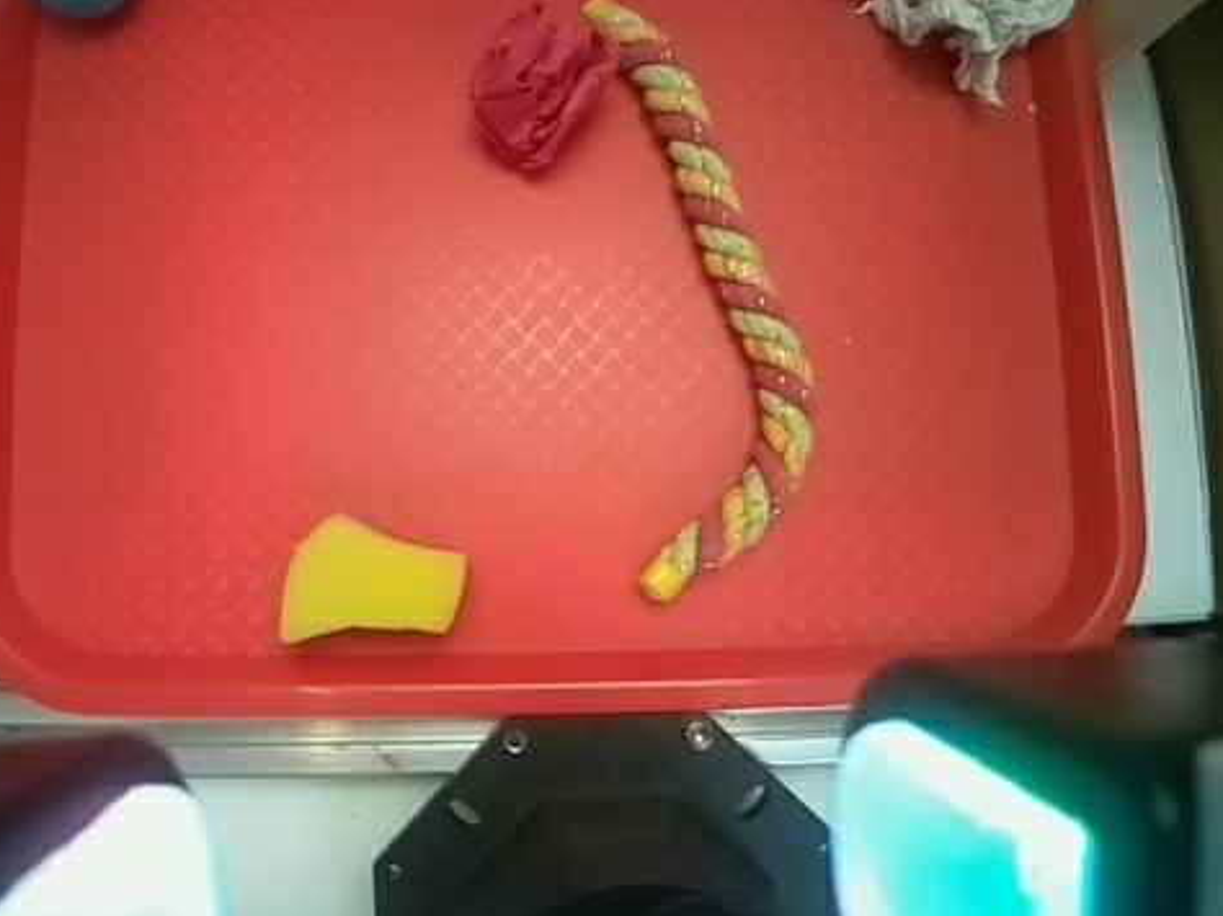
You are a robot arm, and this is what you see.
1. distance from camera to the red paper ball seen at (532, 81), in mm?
~285 mm
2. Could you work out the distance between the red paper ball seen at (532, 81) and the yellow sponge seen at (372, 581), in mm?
~177 mm
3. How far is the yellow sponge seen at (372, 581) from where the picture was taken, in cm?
~28.3 cm
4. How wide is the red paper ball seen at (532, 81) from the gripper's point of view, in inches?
~1.6 in
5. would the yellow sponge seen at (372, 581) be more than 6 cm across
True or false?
False
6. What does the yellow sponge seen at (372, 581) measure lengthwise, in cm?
~6.0 cm
